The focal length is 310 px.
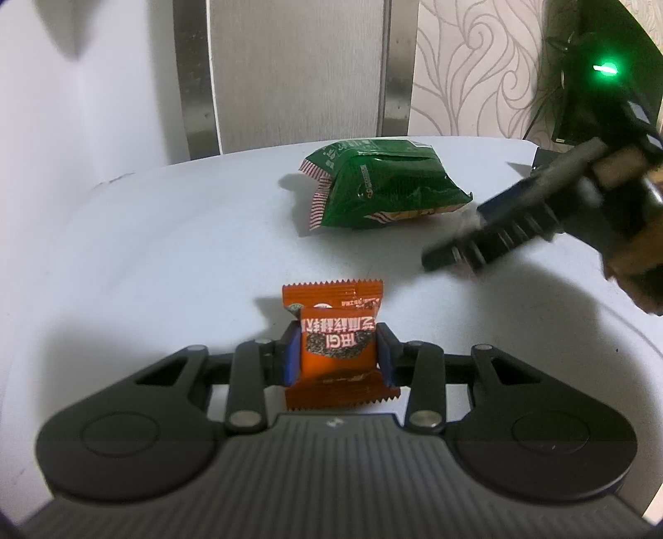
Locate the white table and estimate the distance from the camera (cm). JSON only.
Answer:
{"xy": [166, 249], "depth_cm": 23.1}

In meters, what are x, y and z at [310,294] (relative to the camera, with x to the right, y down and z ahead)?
(-0.013, 0.020, 0.156)

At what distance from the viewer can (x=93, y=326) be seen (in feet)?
0.539

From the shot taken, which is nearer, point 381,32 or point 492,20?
point 381,32

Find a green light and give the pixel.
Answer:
(603,69)

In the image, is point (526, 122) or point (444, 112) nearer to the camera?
point (444, 112)

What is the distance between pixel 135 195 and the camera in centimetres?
30.5

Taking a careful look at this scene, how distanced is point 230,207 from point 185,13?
12.68 inches

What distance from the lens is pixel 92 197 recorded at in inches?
12.10

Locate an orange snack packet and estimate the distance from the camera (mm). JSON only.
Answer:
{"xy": [337, 344], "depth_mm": 137}

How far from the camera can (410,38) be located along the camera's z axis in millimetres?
412

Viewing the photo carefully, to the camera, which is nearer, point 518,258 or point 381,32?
point 518,258

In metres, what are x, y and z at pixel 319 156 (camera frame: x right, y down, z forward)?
(-0.015, -0.093, 0.276)

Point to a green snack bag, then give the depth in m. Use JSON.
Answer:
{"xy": [381, 185], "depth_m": 0.234}

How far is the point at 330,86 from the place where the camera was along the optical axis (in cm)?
45.2

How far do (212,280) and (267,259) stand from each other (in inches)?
1.74

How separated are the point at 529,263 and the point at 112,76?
641mm

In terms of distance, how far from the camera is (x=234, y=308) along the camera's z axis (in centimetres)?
18.9

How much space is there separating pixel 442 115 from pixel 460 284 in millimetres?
525

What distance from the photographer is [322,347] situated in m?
0.136

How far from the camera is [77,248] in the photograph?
229 millimetres
